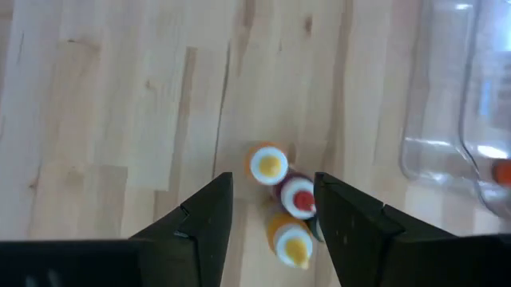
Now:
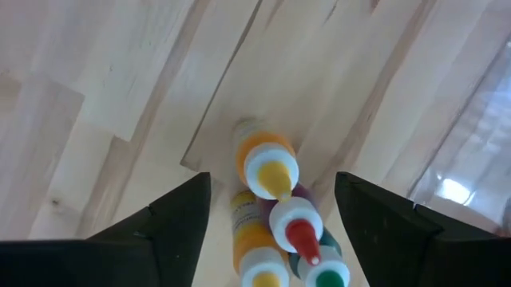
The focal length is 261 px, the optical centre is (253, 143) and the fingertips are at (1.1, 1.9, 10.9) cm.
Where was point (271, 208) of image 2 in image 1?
[279, 191]
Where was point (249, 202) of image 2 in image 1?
[270, 203]
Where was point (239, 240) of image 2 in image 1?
[269, 226]
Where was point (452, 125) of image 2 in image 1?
[407, 107]
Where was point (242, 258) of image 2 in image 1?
[274, 236]
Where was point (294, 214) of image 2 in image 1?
[295, 187]
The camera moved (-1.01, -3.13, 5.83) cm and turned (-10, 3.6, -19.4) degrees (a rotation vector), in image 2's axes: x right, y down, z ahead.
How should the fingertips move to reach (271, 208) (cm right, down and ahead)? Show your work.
In image 1: (279, 191)
Lens distortion: small
Corrected for the turn = (279, 191) rotated by (10, -3.6, 19.4) degrees = (253, 149)
Shift in y = 149 - 208 = -59 px
Pixels from centre = 149 - 143 = 6 px
Depth = (focal length * move down - pixels from centre * move ahead) / shift = (261 * (-3.13) - 6 * 5.83) / (-59) = (-816.93 - 34.98) / (-59) = -851.91 / (-59) = 14.4 cm
Right of the camera = (x - centre x) * depth / focal length = (271 - 253) * 14.4 / 261 = 1.0 cm
Down from the camera = (y - centre y) * depth / focal length = (208 - 143) * 14.4 / 261 = 3.6 cm
Offset = (right, down, depth) - fingertips = (1.0, 3.6, 14.4) - (1.1, 1.9, 10.9) = (-0.1, 1.7, 3.5) cm
If I closed now, would that point be between the fingertips? no
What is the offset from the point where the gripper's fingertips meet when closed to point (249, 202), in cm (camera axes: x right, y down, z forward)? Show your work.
In image 1: (270, 203)
Lens distortion: small
Corrected for the turn = (270, 203) rotated by (10, -3.6, 19.4) degrees = (241, 157)
Shift in y = 157 - 202 = -45 px
Pixels from centre = 157 - 143 = 14 px
Depth = (focal length * move down - pixels from centre * move ahead) / shift = (261 * (-3.13) - 14 * 5.83) / (-45) = (-816.93 - 81.62) / (-45) = -898.55 / (-45) = 20.0 cm
Right of the camera = (x - centre x) * depth / focal length = (249 - 253) * 20.0 / 261 = -0.3 cm
Down from the camera = (y - centre y) * depth / focal length = (202 - 143) * 20.0 / 261 = 4.5 cm
Offset = (right, down, depth) - fingertips = (-0.3, 4.5, 20.0) - (1.1, 1.9, 10.9) = (-1.4, 2.6, 9.1) cm
If I closed now, would that point be between the fingertips? no
